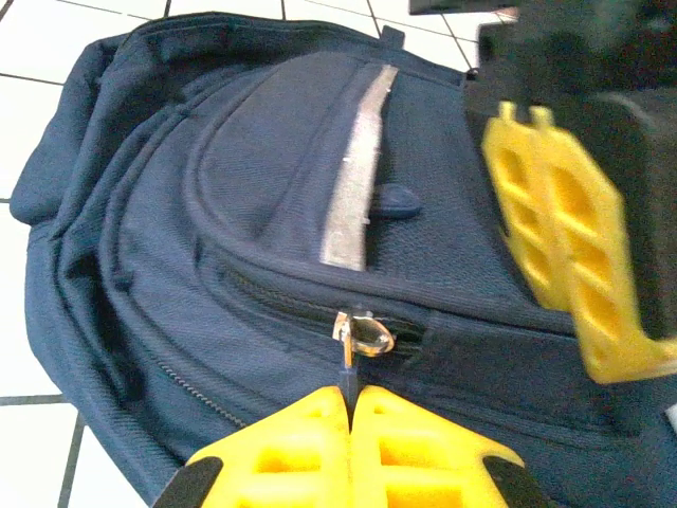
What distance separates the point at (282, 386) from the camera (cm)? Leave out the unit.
10.5
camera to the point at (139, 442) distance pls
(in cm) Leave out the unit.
11.0
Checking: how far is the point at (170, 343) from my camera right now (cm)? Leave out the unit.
11.2
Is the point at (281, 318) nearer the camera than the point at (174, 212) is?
Yep.
